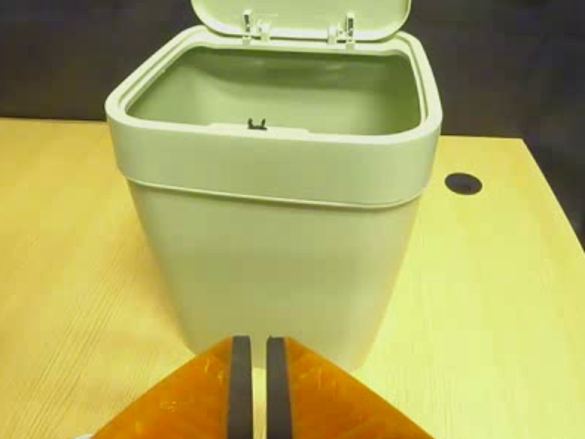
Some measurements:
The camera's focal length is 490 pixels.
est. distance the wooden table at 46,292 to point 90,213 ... 149 millimetres
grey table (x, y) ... not in view
